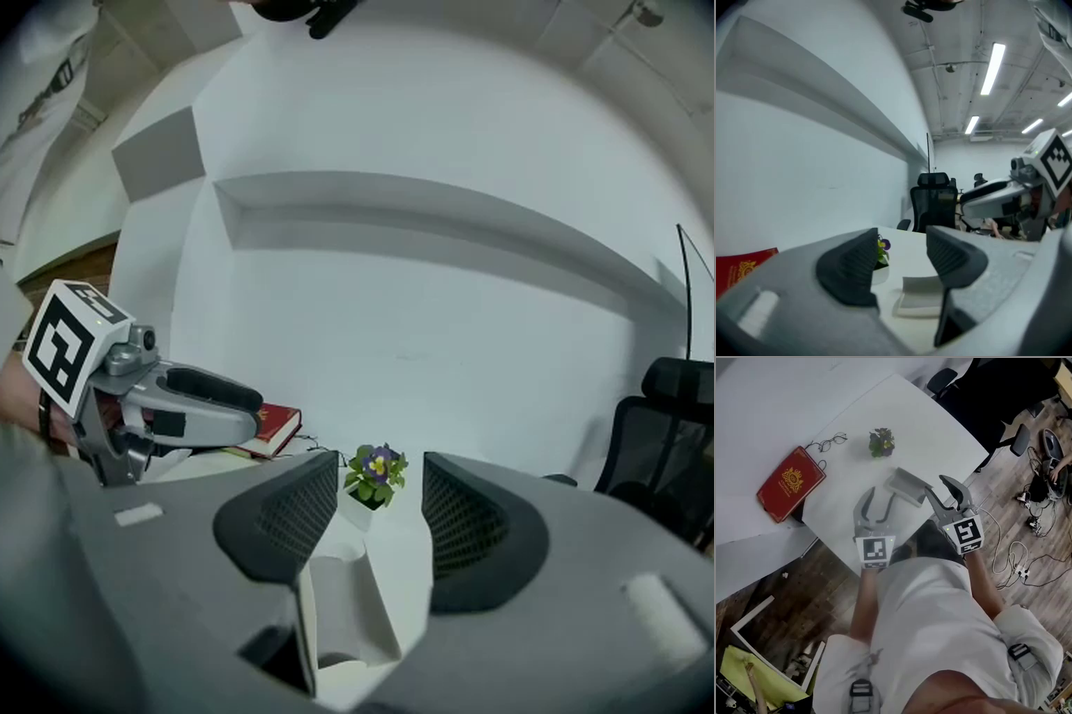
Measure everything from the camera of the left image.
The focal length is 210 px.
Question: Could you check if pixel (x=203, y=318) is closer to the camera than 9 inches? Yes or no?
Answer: no

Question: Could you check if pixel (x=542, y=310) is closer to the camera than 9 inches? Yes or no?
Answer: no

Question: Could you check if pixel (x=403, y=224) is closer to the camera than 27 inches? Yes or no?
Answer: yes

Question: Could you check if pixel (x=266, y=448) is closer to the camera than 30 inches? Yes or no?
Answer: yes

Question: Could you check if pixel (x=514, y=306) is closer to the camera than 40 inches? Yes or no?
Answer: yes

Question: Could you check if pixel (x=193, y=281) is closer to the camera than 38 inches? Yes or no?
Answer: yes

